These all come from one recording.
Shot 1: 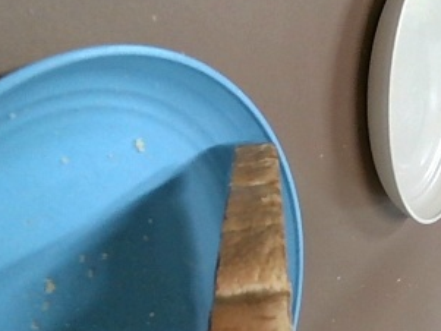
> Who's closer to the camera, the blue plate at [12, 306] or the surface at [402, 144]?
The blue plate at [12, 306].
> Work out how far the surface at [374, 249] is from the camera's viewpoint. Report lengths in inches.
About 16.1in.
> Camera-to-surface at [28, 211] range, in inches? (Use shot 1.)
About 6.9in.
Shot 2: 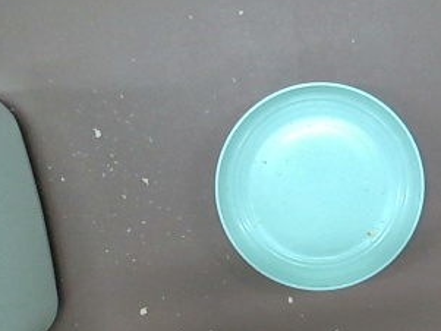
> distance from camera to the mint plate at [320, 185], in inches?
About 21.7in.
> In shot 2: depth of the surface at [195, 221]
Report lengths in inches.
About 22.6in.
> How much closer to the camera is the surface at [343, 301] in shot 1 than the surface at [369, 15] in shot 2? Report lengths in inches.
6.3in.
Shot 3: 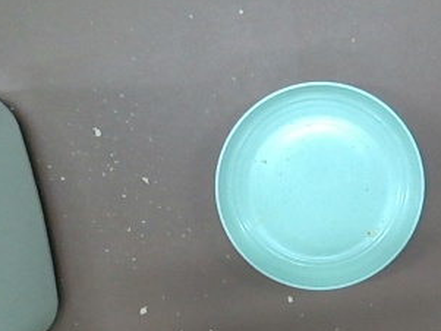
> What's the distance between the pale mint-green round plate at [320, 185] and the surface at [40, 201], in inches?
About 10.8in.
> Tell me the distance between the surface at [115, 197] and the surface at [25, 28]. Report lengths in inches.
About 7.1in.
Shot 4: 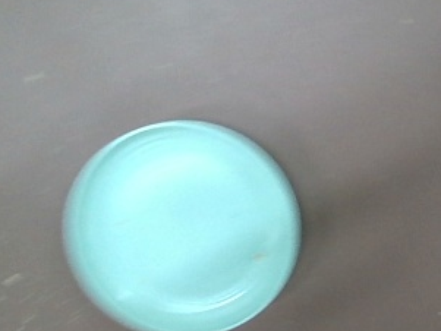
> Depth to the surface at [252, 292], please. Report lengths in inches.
About 20.6in.
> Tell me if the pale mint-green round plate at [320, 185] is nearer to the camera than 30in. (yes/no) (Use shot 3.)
Yes.
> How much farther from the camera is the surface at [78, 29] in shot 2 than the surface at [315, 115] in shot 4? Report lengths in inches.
3.0in.
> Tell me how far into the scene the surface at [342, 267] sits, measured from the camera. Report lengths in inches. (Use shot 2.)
About 21.5in.
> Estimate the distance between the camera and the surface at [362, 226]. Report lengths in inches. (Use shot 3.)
About 21.5in.
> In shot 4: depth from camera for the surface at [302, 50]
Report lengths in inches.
About 19.5in.
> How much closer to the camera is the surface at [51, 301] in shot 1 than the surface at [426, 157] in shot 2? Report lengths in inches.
14.0in.
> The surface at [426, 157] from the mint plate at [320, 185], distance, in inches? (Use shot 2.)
About 4.3in.
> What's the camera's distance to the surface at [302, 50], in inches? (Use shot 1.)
About 12.4in.
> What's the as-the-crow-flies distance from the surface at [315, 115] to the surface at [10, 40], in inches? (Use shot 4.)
About 10.4in.
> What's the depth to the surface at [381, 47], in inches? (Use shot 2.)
About 21.3in.
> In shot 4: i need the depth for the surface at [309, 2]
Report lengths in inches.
About 19.2in.
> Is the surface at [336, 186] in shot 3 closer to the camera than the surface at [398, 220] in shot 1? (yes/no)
No.
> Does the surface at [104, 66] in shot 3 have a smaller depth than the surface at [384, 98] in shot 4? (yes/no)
No.
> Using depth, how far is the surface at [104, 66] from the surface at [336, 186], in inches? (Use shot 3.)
About 9.9in.
